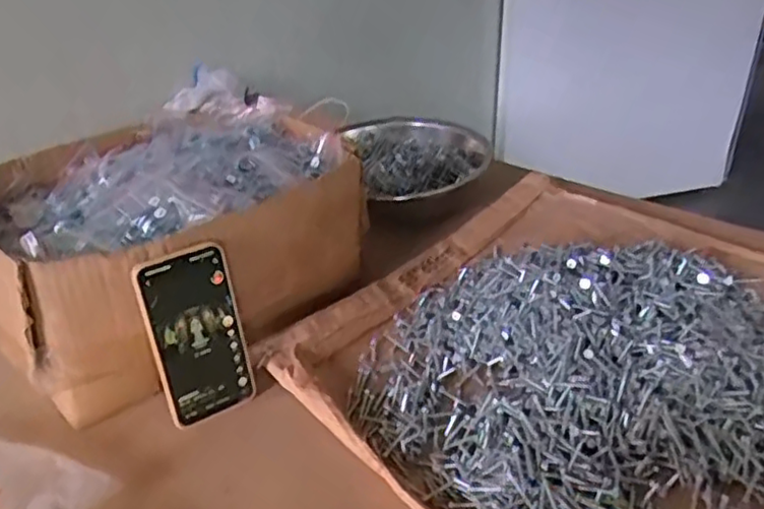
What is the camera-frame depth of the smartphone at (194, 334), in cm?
57.5
